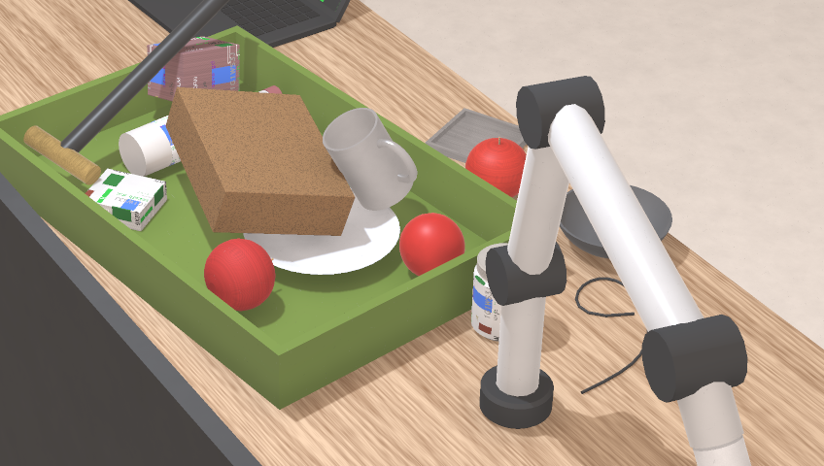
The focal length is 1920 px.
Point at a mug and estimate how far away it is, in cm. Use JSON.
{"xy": [369, 158], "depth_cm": 228.4}
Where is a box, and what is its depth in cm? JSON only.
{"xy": [257, 163], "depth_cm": 227.6}
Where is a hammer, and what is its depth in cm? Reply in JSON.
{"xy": [118, 99], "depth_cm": 240.7}
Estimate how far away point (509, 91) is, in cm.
435.0
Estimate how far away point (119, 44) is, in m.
2.718
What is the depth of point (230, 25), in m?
2.745
